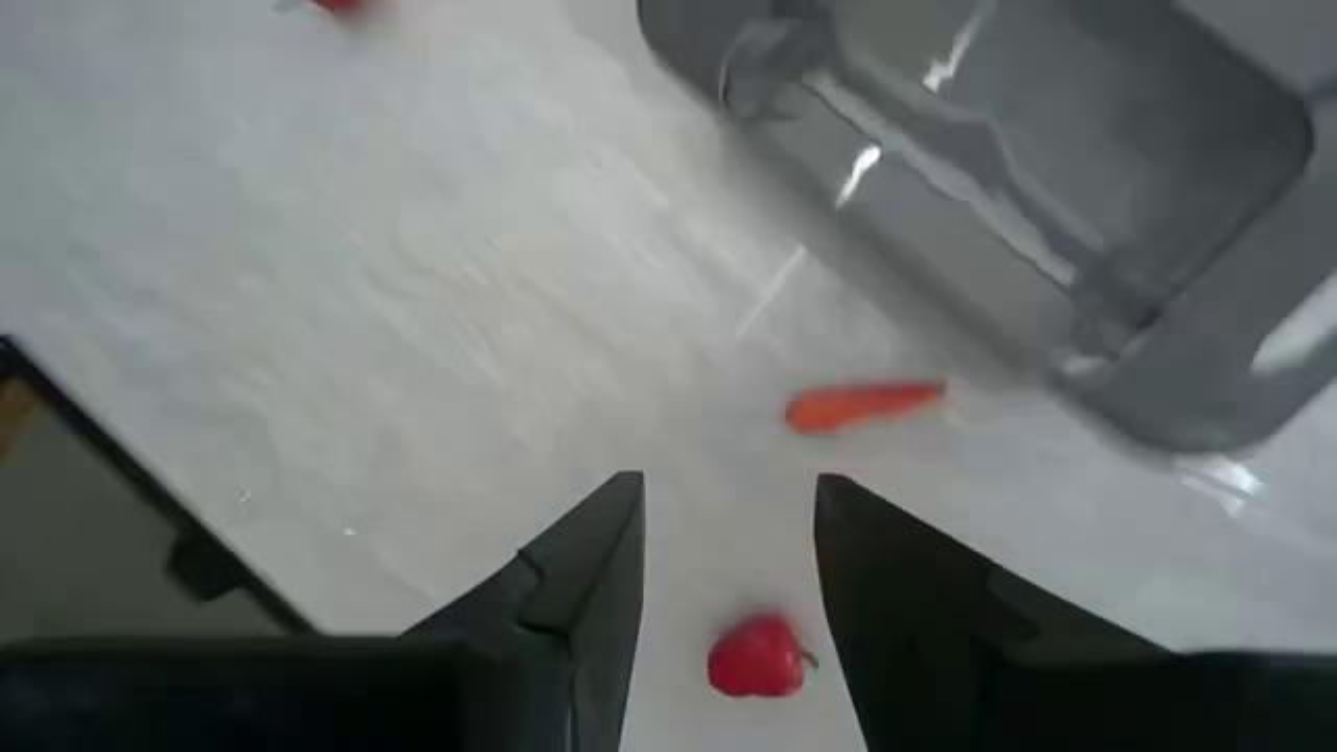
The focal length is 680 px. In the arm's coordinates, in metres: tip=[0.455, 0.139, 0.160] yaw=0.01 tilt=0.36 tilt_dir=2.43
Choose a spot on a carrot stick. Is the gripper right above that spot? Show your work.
Carrot stick: at (865, 404)
Where the gripper would land: (812, 382)
Error right in the image ≈ 0.020 m
Error up in the image ≈ -0.007 m
Image right, in the arm's axes = (cos(yaw), sin(yaw)) = (cos(0.01), sin(0.01)) = (1.000, 0.010)
Image up, in the arm's axes = (-sin(yaw), cos(yaw)) = (-0.010, 1.000)
Move = error right × image right + error up × image up = 0.020 × (1.000, 0.010) + (-0.007) × (-0.010, 1.000) = (0.020, -0.007) m
Goal = tip + move = (0.455, 0.139) + (0.020, -0.007) = (0.475, 0.132) m
Length of the move = √(0.020² + (-0.007)²) = 0.021 m
Lined up (within 0.02 m)? 0.021 ≥ 0.02, so no
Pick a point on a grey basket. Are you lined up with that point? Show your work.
Grey basket: at (1045, 170)
Where the gripper would land: (812, 382)
Error right in the image ≈ 0.077 m
Error up in the image ≈ 0.076 m
Image right, in the arm's axes = (cos(yaw), sin(yaw)) = (cos(0.01), sin(0.01)) = (1.000, 0.010)
Image up, in the arm's axes = (-sin(yaw), cos(yaw)) = (-0.010, 1.000)
Move = error right × image right + error up × image up = 0.077 × (1.000, 0.010) + 0.076 × (-0.010, 1.000) = (0.076, 0.077) m
Goal = tip + move = (0.455, 0.139) + (0.076, 0.077) = (0.531, 0.216) m
Length of the move = √(0.076² + 0.077²) = 0.108 m
Lined up (within 0.02 m)? 0.108 ≥ 0.02, so no
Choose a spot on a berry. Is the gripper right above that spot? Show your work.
Berry: at (757, 656)
Where the gripper would land: (812, 382)
Error right in the image ≈ -0.015 m
Error up in the image ≈ -0.100 m
Image right, in the arm's axes = (cos(yaw), sin(yaw)) = (cos(0.01), sin(0.01)) = (1.000, 0.010)
Image up, in the arm's axes = (-sin(yaw), cos(yaw)) = (-0.010, 1.000)
Move = error right × image right + error up × image up = -0.015 × (1.000, 0.010) + (-0.100) × (-0.010, 1.000) = (-0.014, -0.100) m
Goal = tip + move = (0.455, 0.139) + (-0.014, -0.100) = (0.441, 0.039) m
Length of the move = √((-0.014)² + (-0.100)²) = 0.101 m
Lined up (within 0.02 m)? 0.101 ≥ 0.02, so no
